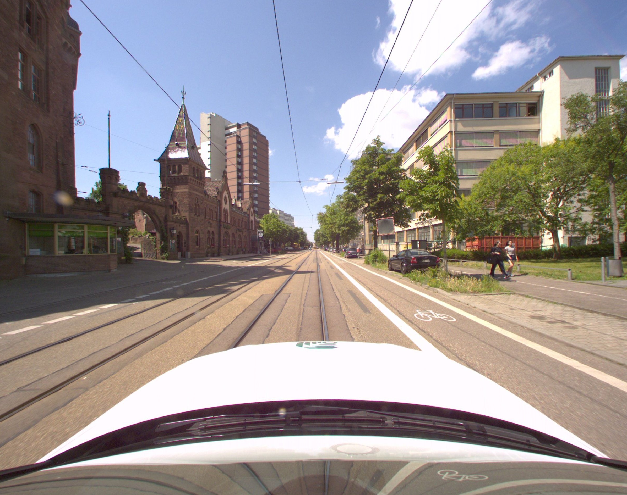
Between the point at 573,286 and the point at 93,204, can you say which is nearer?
the point at 573,286

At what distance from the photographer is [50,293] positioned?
9.30m

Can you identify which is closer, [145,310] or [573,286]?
[145,310]

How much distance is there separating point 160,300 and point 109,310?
1235mm

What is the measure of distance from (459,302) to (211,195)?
38156 mm

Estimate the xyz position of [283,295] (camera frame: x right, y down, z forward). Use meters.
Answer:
(-0.95, 1.47, 7.97)

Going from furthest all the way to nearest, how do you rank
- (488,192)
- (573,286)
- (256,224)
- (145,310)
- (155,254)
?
(256,224) > (155,254) > (488,192) > (573,286) > (145,310)

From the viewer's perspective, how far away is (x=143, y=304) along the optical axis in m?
7.14

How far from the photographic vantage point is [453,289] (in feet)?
28.2

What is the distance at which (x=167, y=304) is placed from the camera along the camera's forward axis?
23.0 feet

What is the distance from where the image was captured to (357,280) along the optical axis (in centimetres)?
1162

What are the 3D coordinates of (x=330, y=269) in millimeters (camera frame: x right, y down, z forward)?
(1169, 1449, 17285)

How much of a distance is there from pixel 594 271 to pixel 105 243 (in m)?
27.0

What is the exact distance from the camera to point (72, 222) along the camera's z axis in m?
13.7

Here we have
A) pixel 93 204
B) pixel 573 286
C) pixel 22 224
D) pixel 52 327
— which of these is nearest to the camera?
pixel 52 327

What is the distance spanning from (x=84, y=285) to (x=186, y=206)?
815 inches

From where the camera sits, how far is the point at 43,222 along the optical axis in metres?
13.1

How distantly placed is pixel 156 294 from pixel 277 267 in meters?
11.3

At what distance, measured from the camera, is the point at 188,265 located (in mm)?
21273

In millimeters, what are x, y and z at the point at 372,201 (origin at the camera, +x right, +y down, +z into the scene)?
(4720, -3628, 20181)

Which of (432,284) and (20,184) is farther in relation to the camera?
(20,184)

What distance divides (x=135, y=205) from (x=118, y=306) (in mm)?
19774

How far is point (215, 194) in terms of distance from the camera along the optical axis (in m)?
38.8
